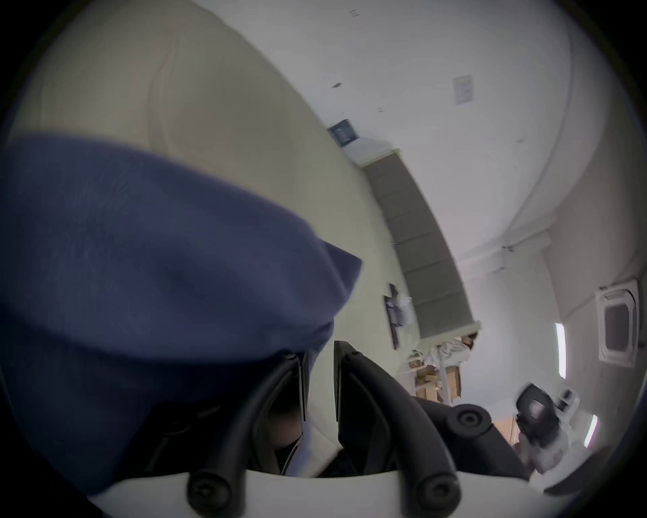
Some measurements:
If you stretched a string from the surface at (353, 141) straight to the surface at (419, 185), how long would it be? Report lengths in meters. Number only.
0.84

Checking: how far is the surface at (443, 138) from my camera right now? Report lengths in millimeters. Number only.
1075

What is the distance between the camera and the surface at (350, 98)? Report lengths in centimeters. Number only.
81

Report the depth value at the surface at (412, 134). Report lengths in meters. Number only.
1.05

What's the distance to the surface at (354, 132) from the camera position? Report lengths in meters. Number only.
1.03

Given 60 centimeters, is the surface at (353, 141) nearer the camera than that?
No

